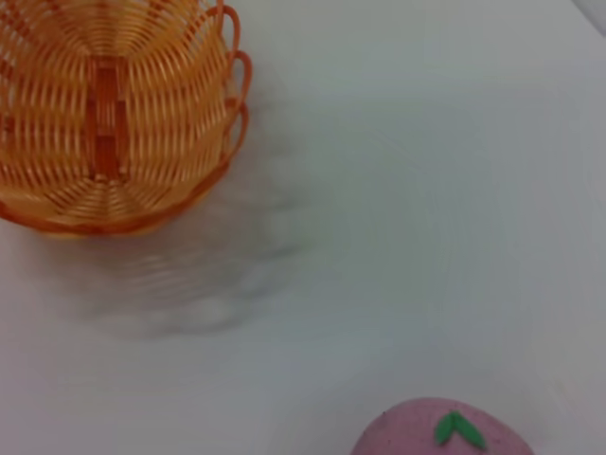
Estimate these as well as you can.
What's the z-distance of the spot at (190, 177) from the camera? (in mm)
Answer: 241
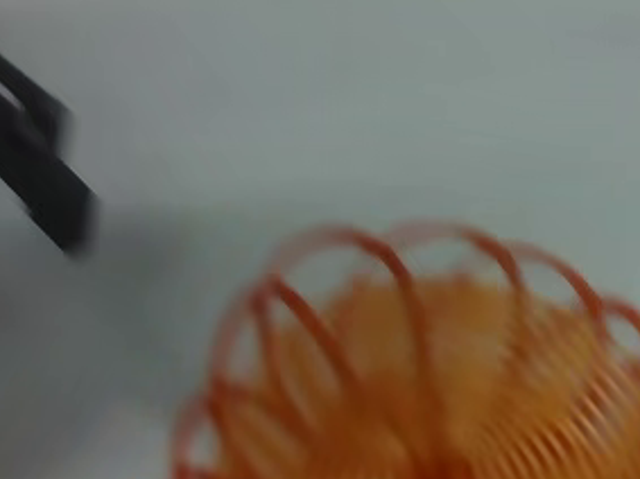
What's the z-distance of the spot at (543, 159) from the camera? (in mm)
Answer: 462
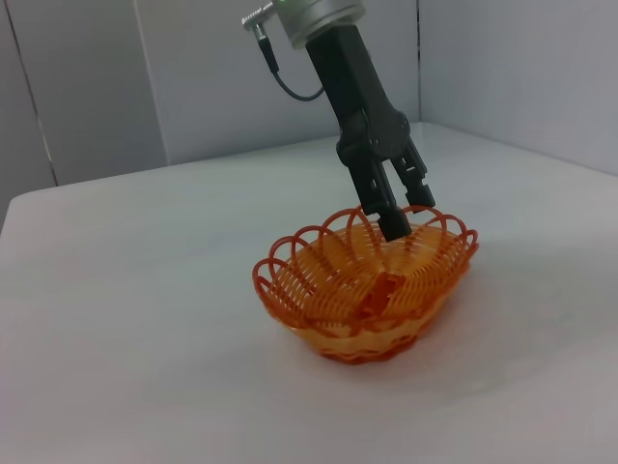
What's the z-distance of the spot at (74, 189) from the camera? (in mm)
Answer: 751
